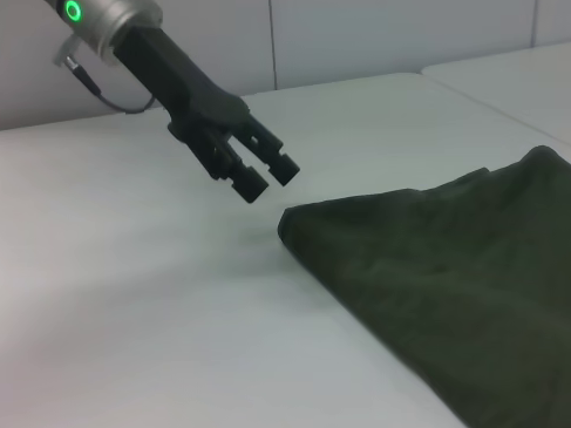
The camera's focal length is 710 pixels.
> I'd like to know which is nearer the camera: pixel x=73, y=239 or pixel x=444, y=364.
Pixel x=444, y=364.
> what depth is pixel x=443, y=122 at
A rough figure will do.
766 mm.
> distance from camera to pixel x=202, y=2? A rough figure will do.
833 mm.
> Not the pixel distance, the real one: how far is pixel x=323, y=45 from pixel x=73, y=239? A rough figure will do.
460 mm.
